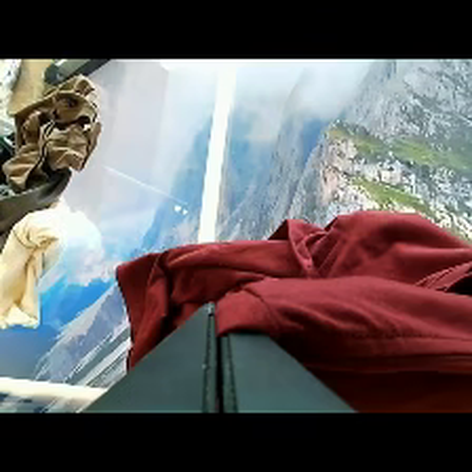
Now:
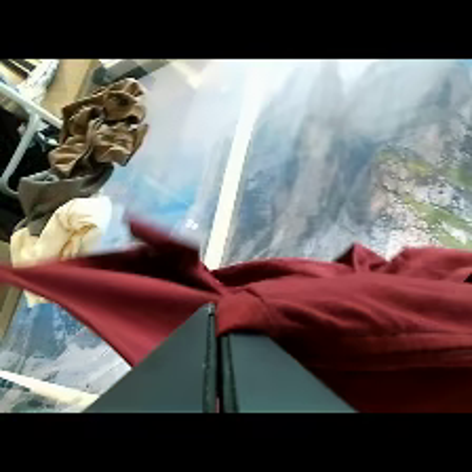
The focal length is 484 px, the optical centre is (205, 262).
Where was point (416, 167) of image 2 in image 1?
[365, 144]
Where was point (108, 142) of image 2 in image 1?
[61, 147]
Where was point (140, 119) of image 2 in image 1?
[91, 119]
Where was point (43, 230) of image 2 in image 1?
[3, 249]
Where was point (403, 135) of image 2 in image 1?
[351, 111]
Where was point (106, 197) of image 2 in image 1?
[66, 205]
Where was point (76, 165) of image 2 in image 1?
[30, 176]
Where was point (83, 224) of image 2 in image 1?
[42, 239]
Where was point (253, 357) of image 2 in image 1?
on the gripper
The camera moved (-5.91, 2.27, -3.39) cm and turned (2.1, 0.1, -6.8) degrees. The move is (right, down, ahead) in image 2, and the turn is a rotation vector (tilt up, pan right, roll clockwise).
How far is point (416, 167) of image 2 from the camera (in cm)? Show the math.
Match in image 1: (365, 144)
Lens distortion: small
With the camera's turn undone = (365, 144) rotated by (-2.1, -0.1, 6.8) degrees = (375, 182)
Shift in x = 375 − 416 = -41 px
Pixels from centre = 375 − 205 = 170 px
Depth = (focal length × move right − pixels from centre × move ahead) / shift = (484 × (-5.91) − 170 × (-3.39)) / (-41) = (-2860.44 − (-576.3)) / (-41) = -2284.14 / (-41) = 55.7 cm
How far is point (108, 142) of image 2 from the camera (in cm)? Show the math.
Match in image 1: (61, 147)
Lens distortion: small
With the camera's turn undone = (61, 147) rotated by (-2.1, -0.1, 6.8) degrees = (75, 149)
Shift in x = 75 − 108 = -33 px
Pixels from centre = 75 − 205 = -130 px
Depth = (focal length × move right − pixels from centre × move ahead) / shift = (484 × (-5.91) − (-130) × (-3.39)) / (-33) = (-2860.44 − 440.7) / (-33) = -3301.14 / (-33) = 100.0 cm
